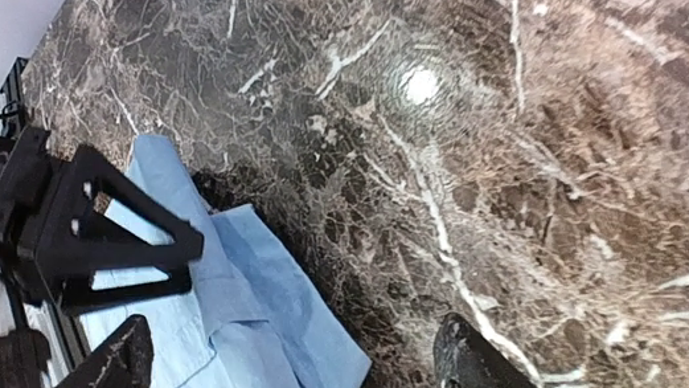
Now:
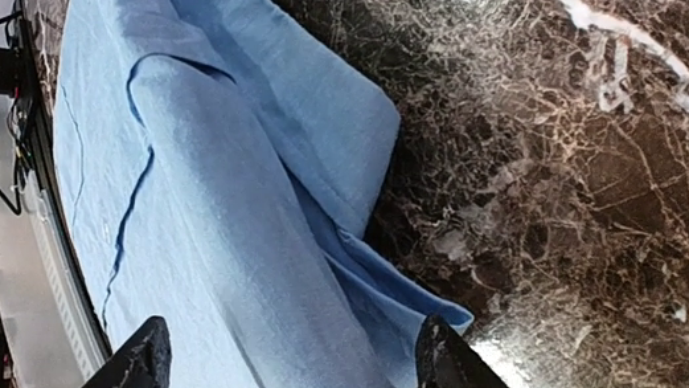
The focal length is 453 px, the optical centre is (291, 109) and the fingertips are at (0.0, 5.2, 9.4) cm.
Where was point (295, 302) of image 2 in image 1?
out of view
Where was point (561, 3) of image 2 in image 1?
[478, 323]
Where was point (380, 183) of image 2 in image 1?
out of view
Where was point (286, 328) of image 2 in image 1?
out of view
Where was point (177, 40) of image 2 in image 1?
[237, 300]
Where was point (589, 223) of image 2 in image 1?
out of view
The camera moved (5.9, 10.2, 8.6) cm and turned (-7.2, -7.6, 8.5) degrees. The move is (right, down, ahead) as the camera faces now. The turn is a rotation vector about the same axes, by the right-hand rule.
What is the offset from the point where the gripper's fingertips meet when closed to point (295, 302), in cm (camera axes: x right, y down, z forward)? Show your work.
Match in image 1: out of view, so can't triangulate
Estimated depth: about 9.8 cm
Right of the camera: about 0.1 cm
Down from the camera: about 4.4 cm
Offset = (right, down, depth) - fingertips = (0.1, 4.4, 9.8) - (0.0, 5.2, 9.4) = (0.1, -0.8, 0.4) cm
Would closing now pinch that exact spot? maybe
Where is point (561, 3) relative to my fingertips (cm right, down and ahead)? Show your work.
Match in image 1: (478, 323)
Lens distortion: too large to triangulate
Estimated depth: about 11.8 cm
Right of the camera: about 8.2 cm
Down from the camera: about -3.2 cm
Offset = (right, down, depth) - fingertips = (8.2, -3.2, 11.8) - (0.0, 5.2, 9.4) = (8.2, -8.4, 2.4) cm
Would closing now pinch that exact spot? no
